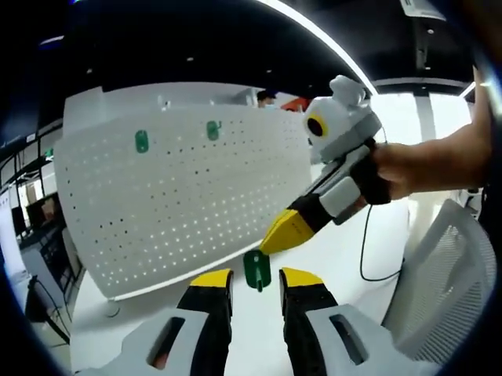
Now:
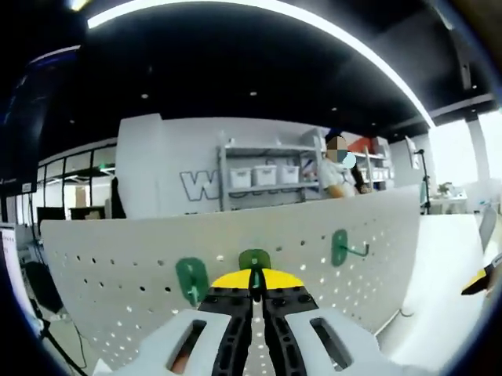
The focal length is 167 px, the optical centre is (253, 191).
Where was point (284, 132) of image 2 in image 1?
[218, 94]
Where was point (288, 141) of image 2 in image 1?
[221, 101]
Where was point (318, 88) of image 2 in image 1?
[254, 53]
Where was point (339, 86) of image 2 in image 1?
[276, 51]
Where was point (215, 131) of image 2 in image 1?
[153, 97]
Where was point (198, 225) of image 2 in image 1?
[145, 116]
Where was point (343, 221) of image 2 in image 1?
[213, 117]
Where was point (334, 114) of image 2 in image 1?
[270, 77]
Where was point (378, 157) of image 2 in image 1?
hidden
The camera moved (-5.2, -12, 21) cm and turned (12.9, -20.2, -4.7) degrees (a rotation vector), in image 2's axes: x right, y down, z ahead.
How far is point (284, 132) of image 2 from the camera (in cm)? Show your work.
Same point in image 1: (218, 94)
Lens distortion: too large to triangulate
Depth by eye: about 303.0 cm
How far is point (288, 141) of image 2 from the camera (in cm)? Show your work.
Same point in image 1: (221, 101)
Lens distortion: too large to triangulate
Depth by eye: about 304.4 cm
